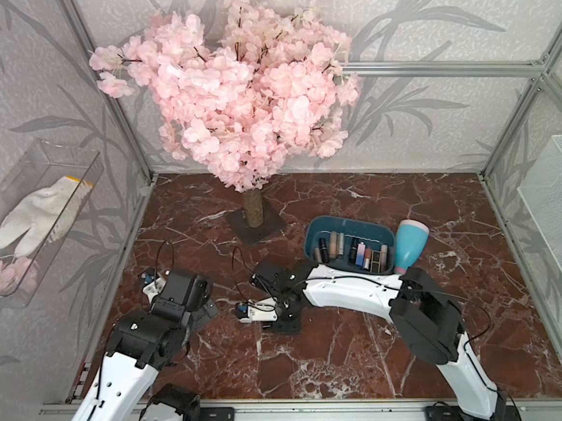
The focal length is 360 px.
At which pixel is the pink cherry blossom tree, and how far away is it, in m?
(274, 86), 0.675 m
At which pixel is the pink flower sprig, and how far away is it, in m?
(13, 275), 0.609 m
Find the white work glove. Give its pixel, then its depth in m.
(42, 216), 0.686 m
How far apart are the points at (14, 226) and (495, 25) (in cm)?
115.2
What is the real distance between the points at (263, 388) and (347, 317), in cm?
26.2
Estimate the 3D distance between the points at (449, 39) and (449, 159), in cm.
43.5
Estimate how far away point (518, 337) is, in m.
0.878
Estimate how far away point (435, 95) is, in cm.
106.2
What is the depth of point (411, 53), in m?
0.958
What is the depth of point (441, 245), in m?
1.049
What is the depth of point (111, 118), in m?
1.057
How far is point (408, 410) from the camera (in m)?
0.787
